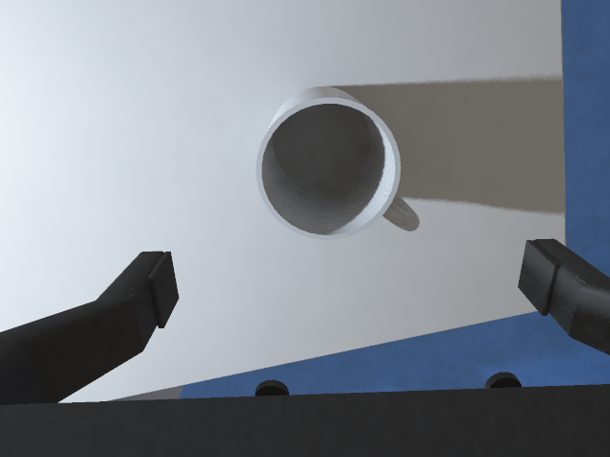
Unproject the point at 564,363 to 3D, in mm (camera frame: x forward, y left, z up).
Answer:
(1506, -902, -470)

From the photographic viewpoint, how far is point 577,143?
1.240 metres

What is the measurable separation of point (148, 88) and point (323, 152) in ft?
0.426

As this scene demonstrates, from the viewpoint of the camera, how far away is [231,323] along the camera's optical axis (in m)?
0.384

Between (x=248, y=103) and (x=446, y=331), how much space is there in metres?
1.320

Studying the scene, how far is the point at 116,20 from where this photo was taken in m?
0.302

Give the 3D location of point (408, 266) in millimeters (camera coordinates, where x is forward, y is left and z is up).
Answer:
(365, -86, -32)

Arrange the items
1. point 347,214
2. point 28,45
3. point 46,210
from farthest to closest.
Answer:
point 46,210 → point 28,45 → point 347,214

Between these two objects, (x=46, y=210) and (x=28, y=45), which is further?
(x=46, y=210)

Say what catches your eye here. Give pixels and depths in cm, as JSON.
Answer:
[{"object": "mug", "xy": [330, 167], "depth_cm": 33.2}]

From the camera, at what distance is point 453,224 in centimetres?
35.2

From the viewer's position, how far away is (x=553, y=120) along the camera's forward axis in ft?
1.063

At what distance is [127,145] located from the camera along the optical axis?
1.084 ft

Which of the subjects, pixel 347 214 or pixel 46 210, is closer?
pixel 347 214

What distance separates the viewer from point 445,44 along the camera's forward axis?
0.306 metres

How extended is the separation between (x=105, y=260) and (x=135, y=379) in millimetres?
119

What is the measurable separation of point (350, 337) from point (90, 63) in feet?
0.952

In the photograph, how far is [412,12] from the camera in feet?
0.982
